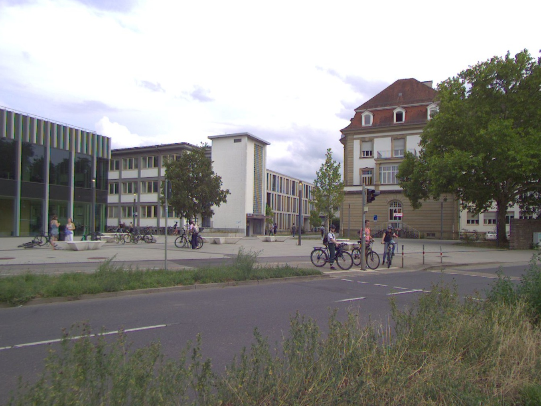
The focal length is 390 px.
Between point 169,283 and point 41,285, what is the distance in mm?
2828

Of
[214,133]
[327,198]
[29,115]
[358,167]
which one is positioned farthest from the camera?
[358,167]

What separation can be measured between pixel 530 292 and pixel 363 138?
54285 mm

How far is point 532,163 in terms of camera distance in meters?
28.4

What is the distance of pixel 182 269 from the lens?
1189 centimetres

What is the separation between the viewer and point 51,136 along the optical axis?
3608 cm

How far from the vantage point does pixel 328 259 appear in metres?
15.2

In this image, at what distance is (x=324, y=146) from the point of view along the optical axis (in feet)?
140

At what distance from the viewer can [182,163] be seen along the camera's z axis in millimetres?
23144

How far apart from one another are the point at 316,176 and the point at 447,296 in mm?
34001

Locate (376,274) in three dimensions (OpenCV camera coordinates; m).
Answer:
(3.56, 2.30, 13.08)

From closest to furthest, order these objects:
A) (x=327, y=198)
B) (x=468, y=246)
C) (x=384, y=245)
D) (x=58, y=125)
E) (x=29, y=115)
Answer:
1. (x=384, y=245)
2. (x=468, y=246)
3. (x=29, y=115)
4. (x=58, y=125)
5. (x=327, y=198)

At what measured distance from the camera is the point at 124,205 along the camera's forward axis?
178 ft

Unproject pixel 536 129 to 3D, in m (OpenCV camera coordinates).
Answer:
(22.18, -5.87, 32.90)

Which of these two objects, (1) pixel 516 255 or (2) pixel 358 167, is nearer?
(1) pixel 516 255

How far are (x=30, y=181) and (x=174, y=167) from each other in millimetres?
19635

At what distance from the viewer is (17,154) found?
3309cm

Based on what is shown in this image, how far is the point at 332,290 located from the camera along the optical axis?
955 centimetres

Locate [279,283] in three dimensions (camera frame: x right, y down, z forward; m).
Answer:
(0.26, 2.12, 10.65)

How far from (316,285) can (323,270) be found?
8.83ft

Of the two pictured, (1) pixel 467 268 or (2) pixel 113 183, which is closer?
(1) pixel 467 268

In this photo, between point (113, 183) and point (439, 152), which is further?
point (113, 183)

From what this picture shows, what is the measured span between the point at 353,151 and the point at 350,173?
3.22 m
